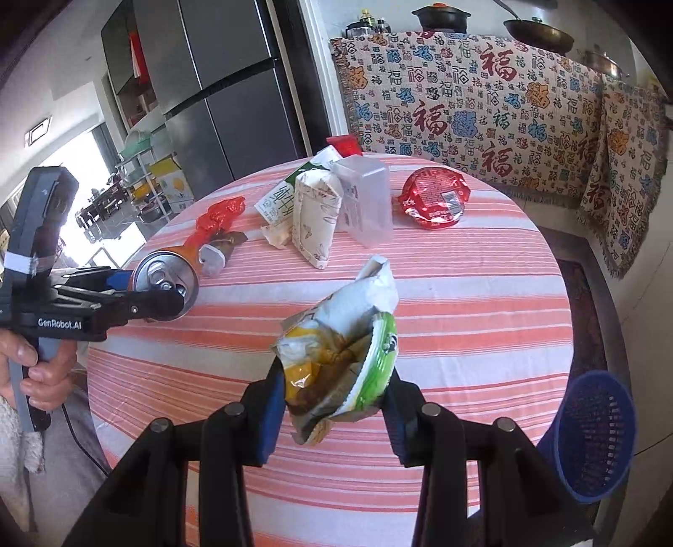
What is the distance between the camera and the red foil lid near (435, 202)?
About 27.9 cm.
what is distance of the red plastic bag near (218, 214) to the camera
About 35.6 cm.
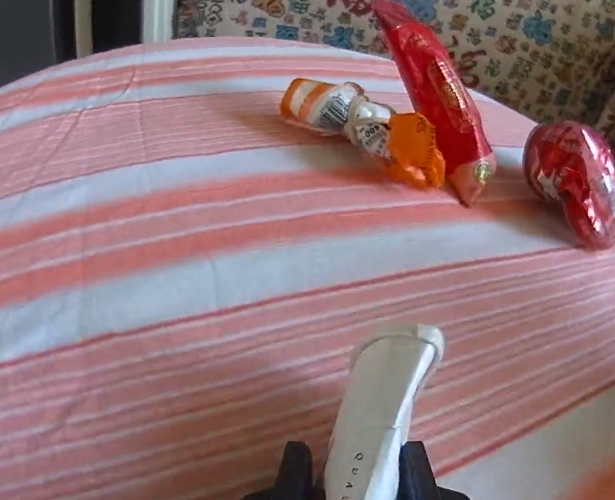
What is the distance between the camera and point (513, 67)?
About 86.6 cm.
what is distance of the round striped table near (67, 313) to the camera
About 16.9 cm.
